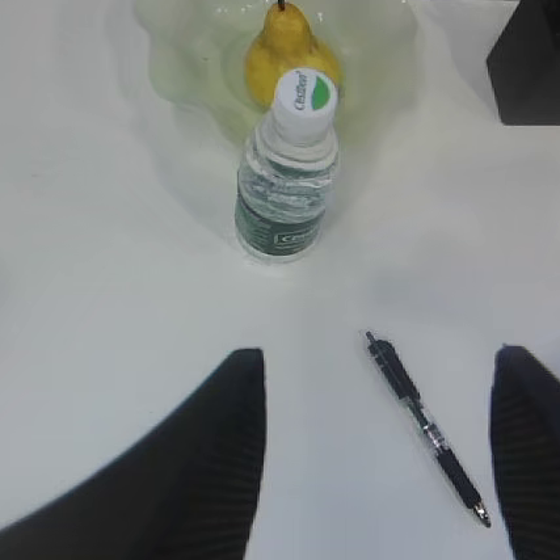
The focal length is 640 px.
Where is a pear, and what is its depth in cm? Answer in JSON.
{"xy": [283, 47], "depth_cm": 46.4}
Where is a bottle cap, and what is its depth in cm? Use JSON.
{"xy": [307, 95], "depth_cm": 32.3}
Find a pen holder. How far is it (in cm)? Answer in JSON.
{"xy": [546, 81], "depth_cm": 51.7}
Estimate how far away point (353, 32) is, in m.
0.555
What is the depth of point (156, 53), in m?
0.469
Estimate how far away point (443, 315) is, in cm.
48.0
